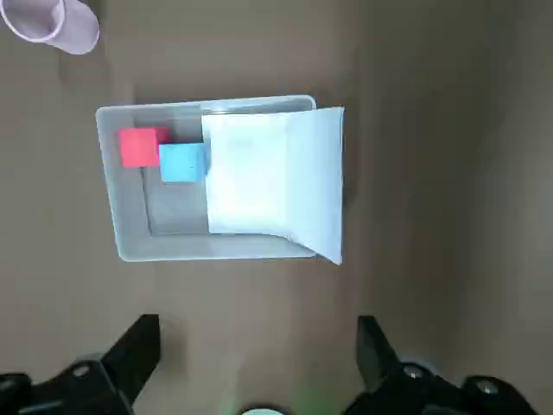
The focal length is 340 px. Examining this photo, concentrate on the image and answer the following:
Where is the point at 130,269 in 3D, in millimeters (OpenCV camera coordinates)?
(-288, 111, 650)

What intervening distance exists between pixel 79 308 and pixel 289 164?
0.514 m

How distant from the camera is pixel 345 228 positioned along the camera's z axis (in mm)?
616

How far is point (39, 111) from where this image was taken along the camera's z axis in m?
0.587

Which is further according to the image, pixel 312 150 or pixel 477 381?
pixel 312 150

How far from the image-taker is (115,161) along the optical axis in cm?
52.2

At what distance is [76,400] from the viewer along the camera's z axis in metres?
0.079

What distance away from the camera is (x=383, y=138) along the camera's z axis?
577 millimetres

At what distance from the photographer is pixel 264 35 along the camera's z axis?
54.6 cm

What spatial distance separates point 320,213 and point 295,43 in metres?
0.285

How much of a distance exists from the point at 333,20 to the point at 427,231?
1.303 feet

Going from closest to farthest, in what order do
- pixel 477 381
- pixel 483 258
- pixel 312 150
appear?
pixel 477 381 < pixel 312 150 < pixel 483 258

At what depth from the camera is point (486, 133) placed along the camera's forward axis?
568 millimetres

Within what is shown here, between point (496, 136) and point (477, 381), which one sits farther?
point (496, 136)

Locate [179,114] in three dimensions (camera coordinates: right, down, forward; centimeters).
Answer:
(-16.8, -16.7, 57.0)

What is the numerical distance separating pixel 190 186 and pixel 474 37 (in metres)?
0.535

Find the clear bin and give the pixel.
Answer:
[130, 246]

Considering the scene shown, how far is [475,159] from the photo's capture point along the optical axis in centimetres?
57.9
